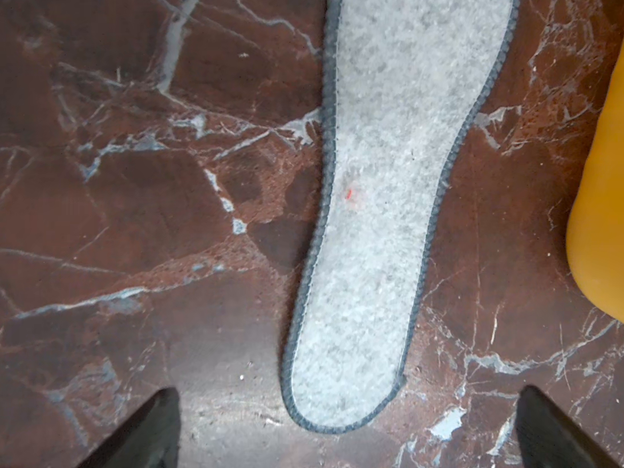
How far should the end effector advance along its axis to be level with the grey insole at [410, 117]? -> 97 mm
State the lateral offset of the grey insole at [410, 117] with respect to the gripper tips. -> Right 25 mm
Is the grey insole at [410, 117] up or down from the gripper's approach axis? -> Up
